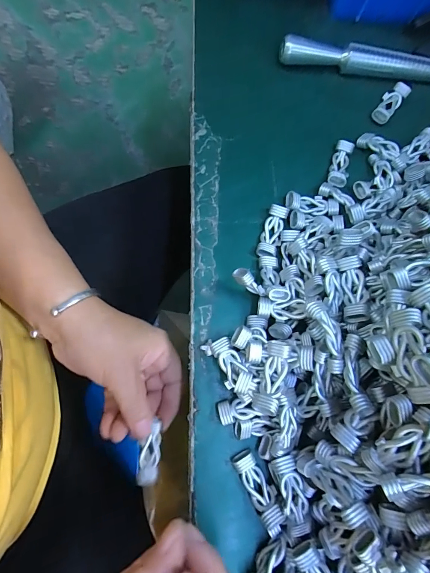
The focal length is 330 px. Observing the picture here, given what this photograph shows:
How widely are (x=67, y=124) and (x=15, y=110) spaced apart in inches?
6.74

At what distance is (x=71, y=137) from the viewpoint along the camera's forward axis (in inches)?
43.98

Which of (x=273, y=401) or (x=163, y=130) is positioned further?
(x=163, y=130)

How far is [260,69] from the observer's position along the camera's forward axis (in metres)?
0.313

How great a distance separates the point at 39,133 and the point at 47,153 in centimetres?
7.7

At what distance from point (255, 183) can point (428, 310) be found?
0.548 feet

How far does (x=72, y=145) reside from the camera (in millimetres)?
1113

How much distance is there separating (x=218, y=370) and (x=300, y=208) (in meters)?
0.146

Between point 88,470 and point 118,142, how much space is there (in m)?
1.006

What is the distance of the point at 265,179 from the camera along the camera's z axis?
0.279m

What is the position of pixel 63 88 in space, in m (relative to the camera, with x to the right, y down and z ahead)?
(-0.543, -0.708, 1.175)

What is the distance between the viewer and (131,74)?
1.196m

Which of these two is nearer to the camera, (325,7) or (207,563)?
(207,563)

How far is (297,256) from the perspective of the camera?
24.5cm

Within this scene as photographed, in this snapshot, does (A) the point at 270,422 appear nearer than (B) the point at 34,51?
Yes

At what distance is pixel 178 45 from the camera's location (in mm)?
1202

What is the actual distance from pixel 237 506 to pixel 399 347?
0.495ft

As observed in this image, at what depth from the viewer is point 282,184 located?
0.278 meters

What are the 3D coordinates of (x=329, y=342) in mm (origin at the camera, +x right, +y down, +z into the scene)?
(69, 34, 197)

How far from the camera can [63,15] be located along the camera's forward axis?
130.0cm

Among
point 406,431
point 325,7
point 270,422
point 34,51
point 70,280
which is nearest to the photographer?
point 406,431

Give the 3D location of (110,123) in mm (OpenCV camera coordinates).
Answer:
(-360, -560, 1126)

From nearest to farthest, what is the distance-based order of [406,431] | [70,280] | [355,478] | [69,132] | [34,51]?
[406,431]
[355,478]
[70,280]
[69,132]
[34,51]
